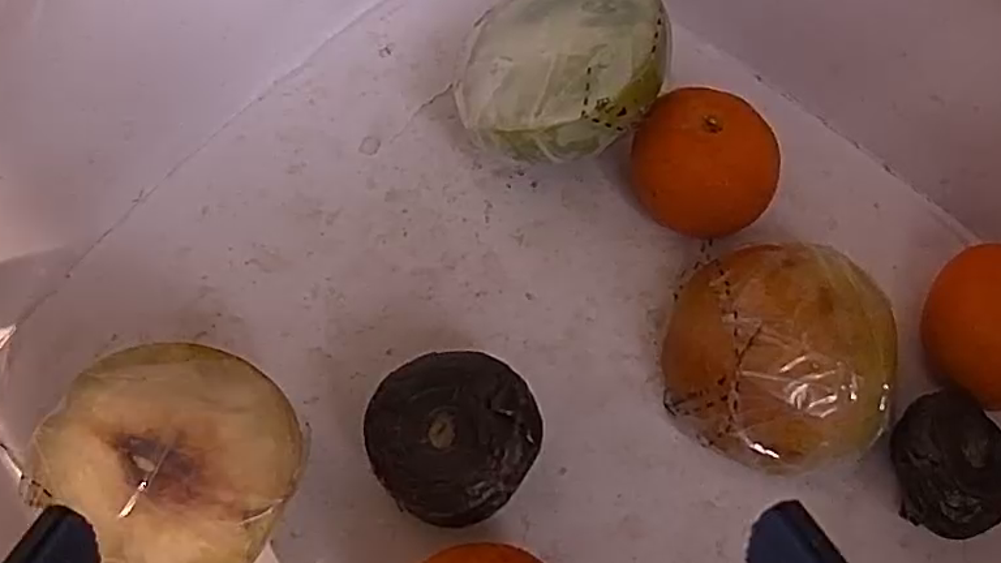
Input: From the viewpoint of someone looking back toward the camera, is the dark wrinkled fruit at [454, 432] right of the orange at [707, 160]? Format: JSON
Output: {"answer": "yes"}
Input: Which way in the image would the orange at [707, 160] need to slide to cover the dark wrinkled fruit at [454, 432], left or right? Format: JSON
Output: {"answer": "left"}
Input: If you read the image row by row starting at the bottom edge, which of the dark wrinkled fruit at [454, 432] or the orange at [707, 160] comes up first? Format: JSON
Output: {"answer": "the dark wrinkled fruit"}
